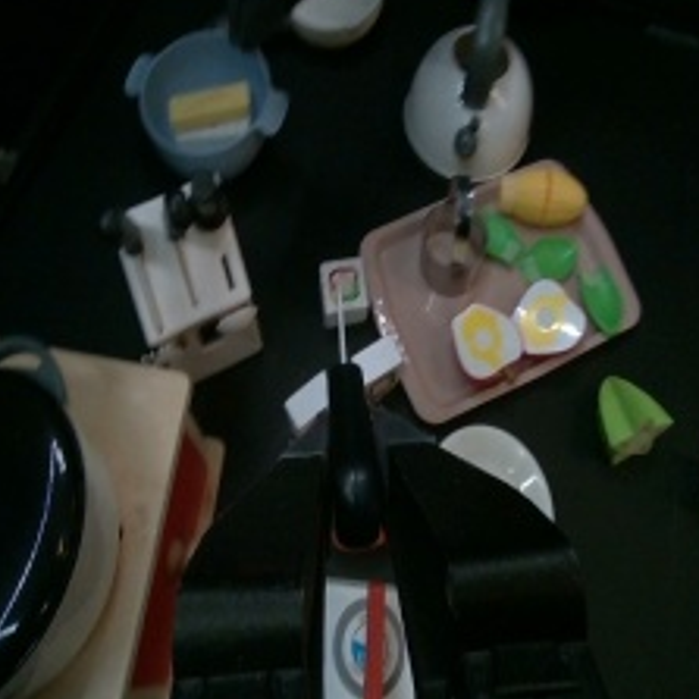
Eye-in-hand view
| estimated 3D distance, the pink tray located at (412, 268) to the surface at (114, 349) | 265mm |
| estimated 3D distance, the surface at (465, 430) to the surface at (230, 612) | 332mm |
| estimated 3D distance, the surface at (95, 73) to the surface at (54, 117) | 58mm |
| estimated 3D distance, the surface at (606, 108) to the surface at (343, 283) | 312mm |
